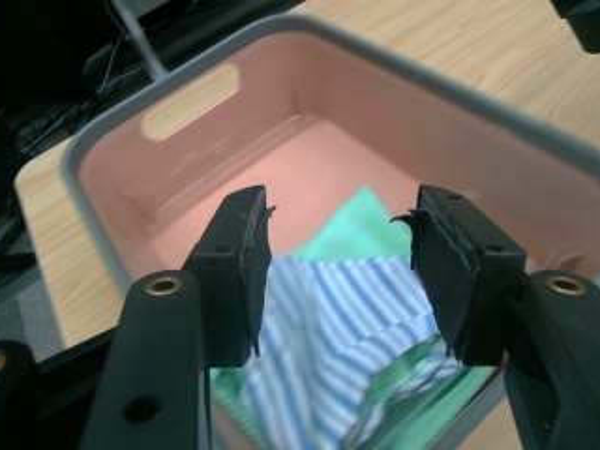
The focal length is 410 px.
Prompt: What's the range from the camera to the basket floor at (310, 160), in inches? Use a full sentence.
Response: The basket floor at (310, 160) is at a depth of 12.8 in.

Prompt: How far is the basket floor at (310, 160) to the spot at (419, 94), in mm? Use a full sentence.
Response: The vector from the basket floor at (310, 160) to the spot at (419, 94) has a length of 111 mm.

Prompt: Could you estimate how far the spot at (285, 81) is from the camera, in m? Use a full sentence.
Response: Looking through the camera, the spot at (285, 81) is about 0.329 m away.

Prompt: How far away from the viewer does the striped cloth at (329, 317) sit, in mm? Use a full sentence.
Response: The distance between the lens and the striped cloth at (329, 317) is 220 mm.

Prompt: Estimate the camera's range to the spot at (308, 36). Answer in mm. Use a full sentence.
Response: The camera is separated from the spot at (308, 36) by 292 mm.

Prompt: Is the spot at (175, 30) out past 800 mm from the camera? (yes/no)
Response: yes

